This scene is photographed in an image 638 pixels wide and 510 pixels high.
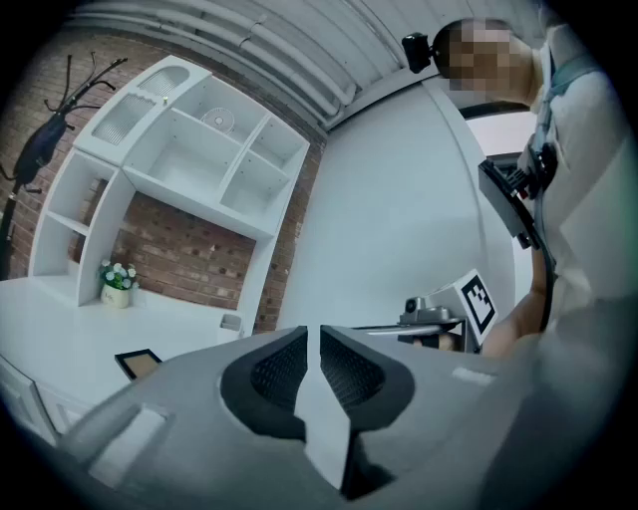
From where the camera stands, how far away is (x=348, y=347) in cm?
7.6

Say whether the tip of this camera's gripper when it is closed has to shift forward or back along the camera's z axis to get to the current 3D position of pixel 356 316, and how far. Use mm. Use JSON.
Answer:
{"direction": "forward", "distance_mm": 531}

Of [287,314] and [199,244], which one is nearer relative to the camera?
[199,244]

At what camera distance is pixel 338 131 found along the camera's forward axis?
4.355ft

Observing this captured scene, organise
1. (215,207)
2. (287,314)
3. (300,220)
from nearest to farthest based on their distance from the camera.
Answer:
(215,207)
(287,314)
(300,220)

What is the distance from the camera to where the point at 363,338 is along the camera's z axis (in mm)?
84

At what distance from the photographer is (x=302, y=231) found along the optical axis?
1148 mm

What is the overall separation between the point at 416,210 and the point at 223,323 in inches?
38.85

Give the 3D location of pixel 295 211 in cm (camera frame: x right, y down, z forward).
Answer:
(-16.5, -32.7, 114.3)

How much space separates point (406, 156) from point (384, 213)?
1.275 feet

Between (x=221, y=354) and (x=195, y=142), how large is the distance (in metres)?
0.946

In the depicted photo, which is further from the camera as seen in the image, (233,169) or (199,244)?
(199,244)

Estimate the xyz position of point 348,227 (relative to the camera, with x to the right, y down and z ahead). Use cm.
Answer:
(18.1, -14.9, 84.0)

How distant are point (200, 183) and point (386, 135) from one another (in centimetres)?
121.3

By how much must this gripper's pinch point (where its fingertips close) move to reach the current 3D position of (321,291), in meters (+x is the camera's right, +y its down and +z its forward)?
(0.019, 0.160, 0.721)

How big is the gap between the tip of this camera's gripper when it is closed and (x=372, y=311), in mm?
572

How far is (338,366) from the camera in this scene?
0.085 m

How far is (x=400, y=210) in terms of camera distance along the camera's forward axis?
0.646 meters

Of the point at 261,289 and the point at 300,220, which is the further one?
the point at 300,220

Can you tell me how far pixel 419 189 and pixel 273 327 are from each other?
1222mm

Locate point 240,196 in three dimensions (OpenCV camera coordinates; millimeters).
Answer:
(-439, -330, 788)

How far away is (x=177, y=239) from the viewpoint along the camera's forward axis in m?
0.621

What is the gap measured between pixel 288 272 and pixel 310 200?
0.614 metres

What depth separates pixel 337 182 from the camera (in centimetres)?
104.5

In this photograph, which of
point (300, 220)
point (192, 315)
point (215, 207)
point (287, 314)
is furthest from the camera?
point (300, 220)

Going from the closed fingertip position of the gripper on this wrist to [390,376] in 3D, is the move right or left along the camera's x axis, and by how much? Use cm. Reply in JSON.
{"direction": "right", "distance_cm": 2.2}

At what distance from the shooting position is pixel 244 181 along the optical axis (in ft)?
2.615
